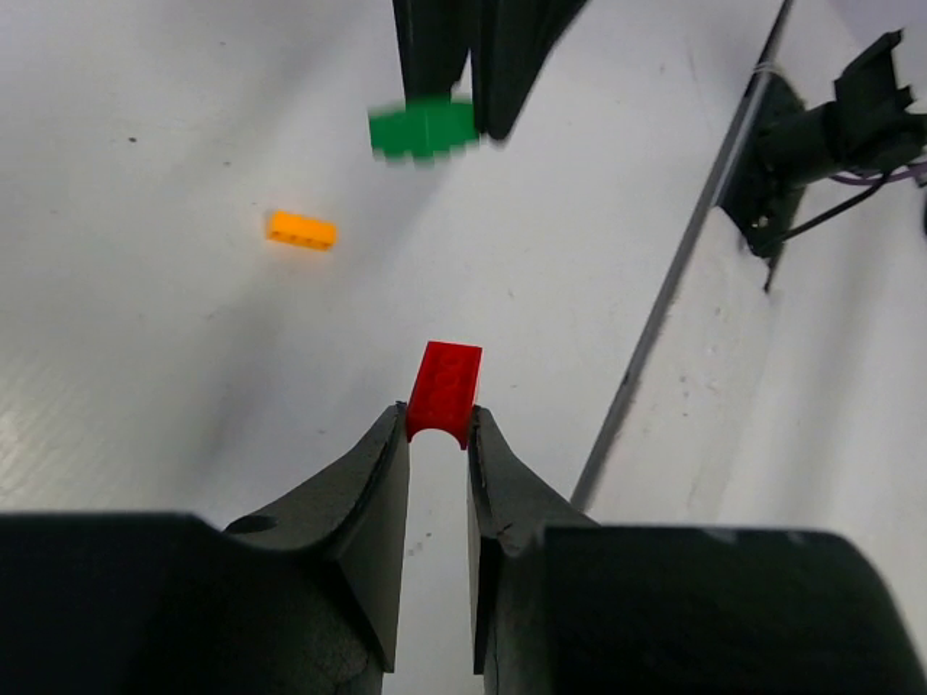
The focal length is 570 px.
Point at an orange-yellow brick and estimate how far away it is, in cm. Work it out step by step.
Pixel: (287, 228)
Opposite edges: (268, 223), (336, 239)
Size in the image = sqrt((336 - 268)**2 + (239 - 223)**2) = 70 px
Real size ~ 3.4 cm
Depth = focal length * real size / size in the image = 570 * 3.4 / 70 = 27.7 cm
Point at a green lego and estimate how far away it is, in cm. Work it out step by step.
Pixel: (432, 126)
Opposite edges: (417, 100), (429, 160)
Size in the image = sqrt((429 - 417)**2 + (160 - 100)**2) = 61 px
Real size ~ 1.4 cm
Depth = focal length * real size / size in the image = 570 * 1.4 / 61 = 13.1 cm
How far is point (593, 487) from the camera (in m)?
0.38
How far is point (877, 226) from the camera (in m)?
0.67
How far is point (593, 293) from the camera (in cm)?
40.3
